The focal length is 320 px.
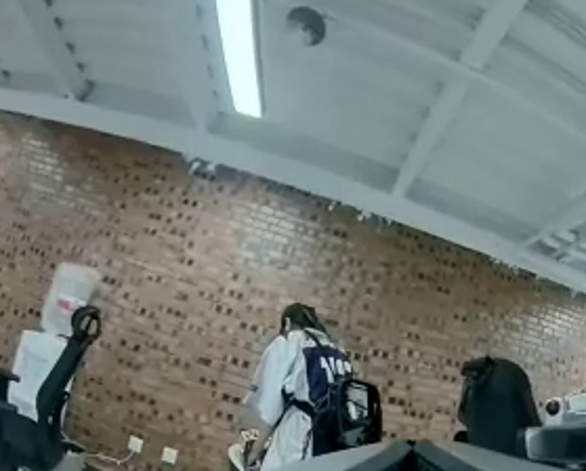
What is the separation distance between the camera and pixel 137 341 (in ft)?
7.125

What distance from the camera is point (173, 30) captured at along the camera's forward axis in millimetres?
1969

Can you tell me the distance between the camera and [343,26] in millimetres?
1706

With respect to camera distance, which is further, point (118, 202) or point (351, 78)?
point (118, 202)

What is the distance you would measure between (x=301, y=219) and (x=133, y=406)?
1767 millimetres

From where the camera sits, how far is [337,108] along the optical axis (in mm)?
2297

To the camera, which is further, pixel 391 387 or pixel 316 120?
pixel 316 120

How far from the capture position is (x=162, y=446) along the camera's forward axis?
1908 millimetres

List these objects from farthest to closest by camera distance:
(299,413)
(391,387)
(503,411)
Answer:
(391,387) → (299,413) → (503,411)

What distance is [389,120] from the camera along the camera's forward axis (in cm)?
218.6

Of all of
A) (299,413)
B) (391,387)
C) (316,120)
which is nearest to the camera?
(299,413)

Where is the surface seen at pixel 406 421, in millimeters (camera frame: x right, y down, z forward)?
(719, 1301, 1877)

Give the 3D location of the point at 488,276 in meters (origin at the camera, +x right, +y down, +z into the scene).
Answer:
(1.598, 0.318, 2.274)

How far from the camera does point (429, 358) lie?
204.3 cm

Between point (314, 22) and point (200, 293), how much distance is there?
1.777 m

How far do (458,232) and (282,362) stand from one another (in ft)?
6.345

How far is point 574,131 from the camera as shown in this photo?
4.207ft

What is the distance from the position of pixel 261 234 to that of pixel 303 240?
0.312 m

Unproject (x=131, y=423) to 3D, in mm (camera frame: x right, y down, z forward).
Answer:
(-1165, 1187, 1967)

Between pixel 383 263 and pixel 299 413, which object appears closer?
pixel 299 413

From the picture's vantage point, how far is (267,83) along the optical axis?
2.339 m

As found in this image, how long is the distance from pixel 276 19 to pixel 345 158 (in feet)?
4.027

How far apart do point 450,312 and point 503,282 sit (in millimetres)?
602
